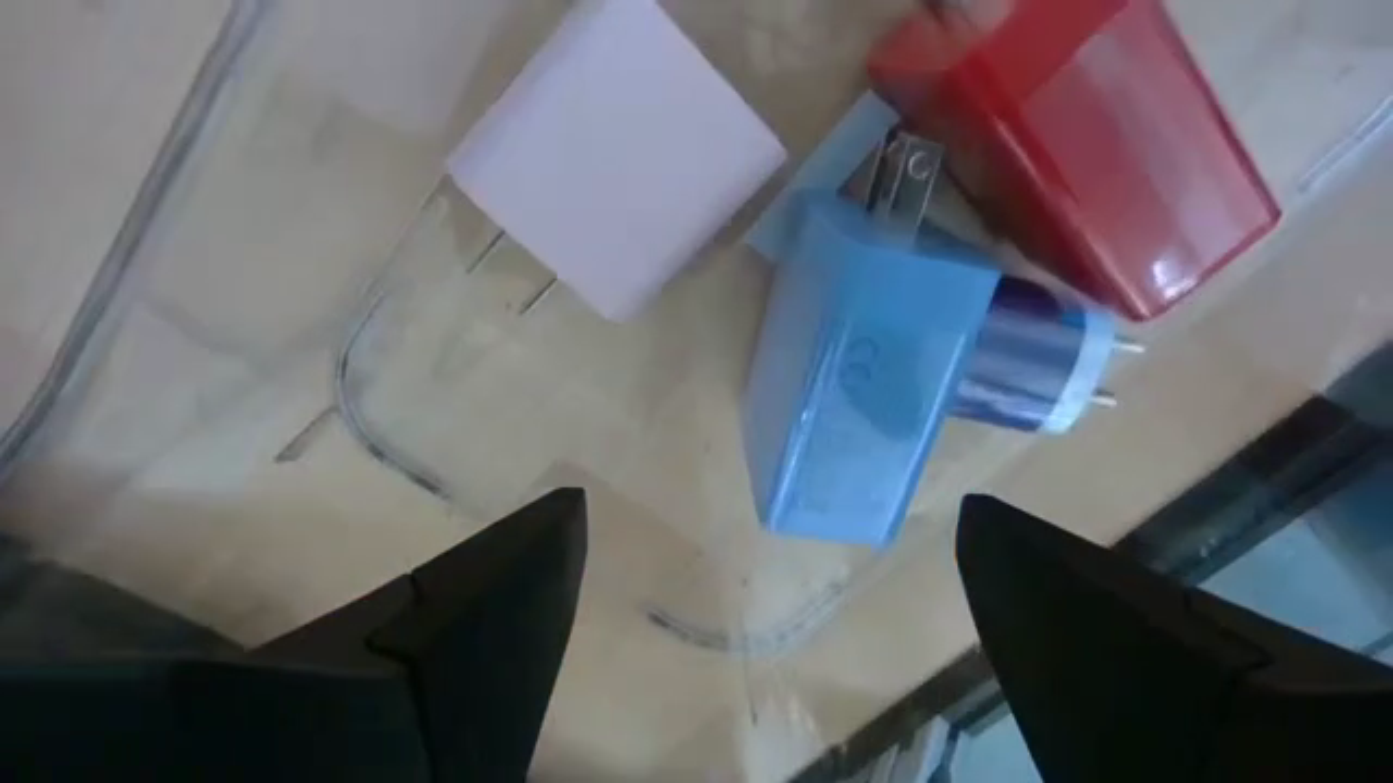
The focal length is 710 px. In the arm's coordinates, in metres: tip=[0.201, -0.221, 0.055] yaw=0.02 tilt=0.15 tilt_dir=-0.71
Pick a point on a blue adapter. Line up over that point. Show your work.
Blue adapter: pixel (849, 392)
Where the gripper would land: (716, 364)
Offset right in the picture: about 0.016 m
Offset up in the picture: about 0.015 m, after correcting for the viewing angle (in raw pixels, the point is below the landing spot)
Picture right, in the arm's axes = (cos(yaw), sin(yaw)) = (cos(0.02), sin(0.02)) = (1.000, 0.020)
Picture up, in the arm's axes = (-sin(yaw), cos(yaw)) = (-0.020, 1.000)
Move = offset right * picture right + offset up * picture up = 0.016 * (1.000, 0.020) + 0.015 * (-0.020, 1.000) = (0.016, 0.015) m
New position = tip + move = (0.201, -0.221) + (0.016, 0.015) = (0.217, -0.206) m
Length of the move = sqrt(0.016^2 + 0.015^2) = 0.022 m
Lined up before the move (within 0.02 m)? 0.022 >= 0.02, so no
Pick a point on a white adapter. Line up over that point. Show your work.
White adapter: pixel (614, 153)
Where the gripper would land: (716, 364)
Offset right in the picture: about -0.020 m
Offset up in the picture: about 0.051 m
Picture right, in the arm's axes = (cos(yaw), sin(yaw)) = (cos(0.02), sin(0.02)) = (1.000, 0.020)
Picture up, in the arm's axes = (-sin(yaw), cos(yaw)) = (-0.020, 1.000)
Move = offset right * picture right + offset up * picture up = -0.020 * (1.000, 0.020) + 0.051 * (-0.020, 1.000) = (-0.021, 0.051) m
New position = tip + move = (0.201, -0.221) + (-0.021, 0.051) = (0.180, -0.170) m
Length of the move = sqrt((-0.021)^2 + 0.051^2) = 0.055 m
Lined up before the move (within 0.02 m)? 0.055 >= 0.02, so no
